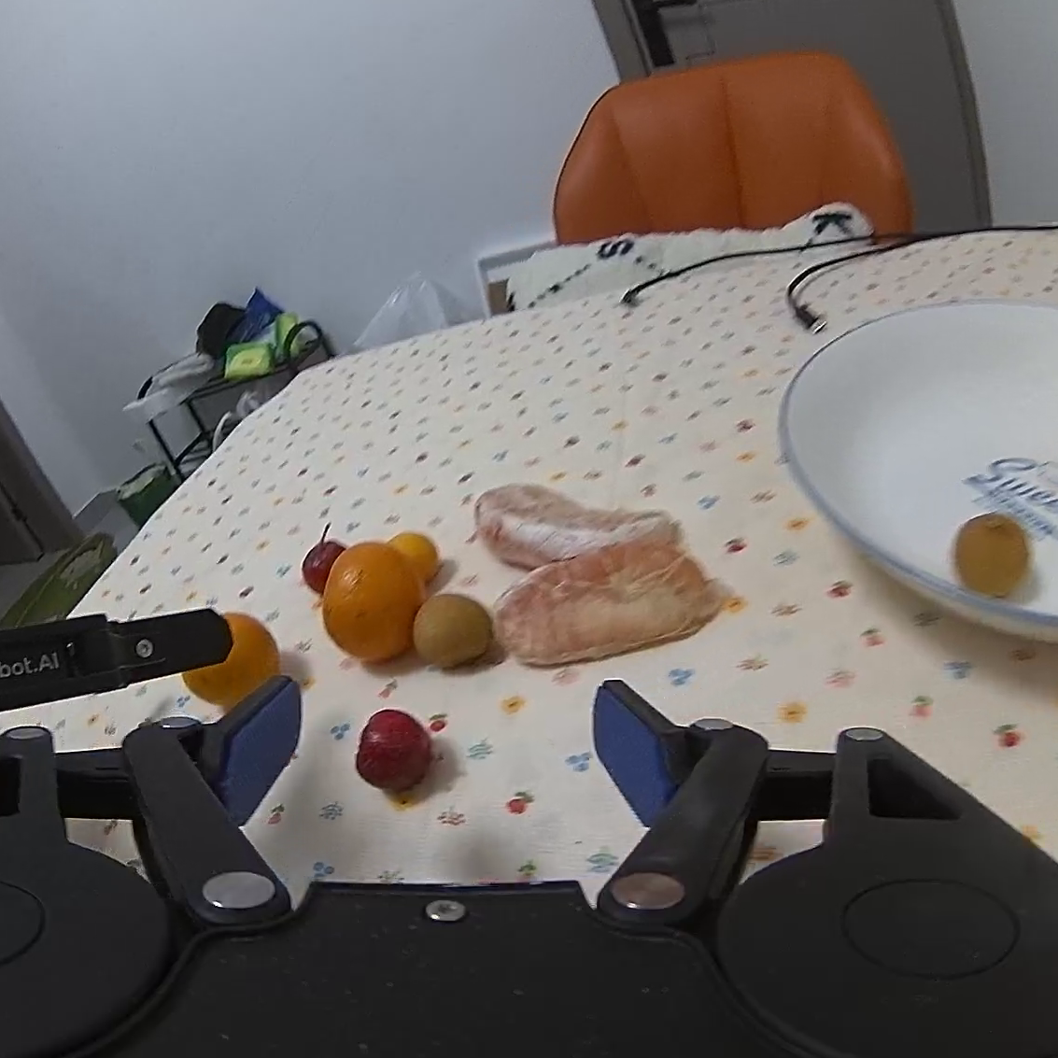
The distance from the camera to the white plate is 23.8 centimetres.
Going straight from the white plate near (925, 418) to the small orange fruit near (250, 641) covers 28.7 centimetres.
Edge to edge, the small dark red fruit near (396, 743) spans 2.2 centimetres.
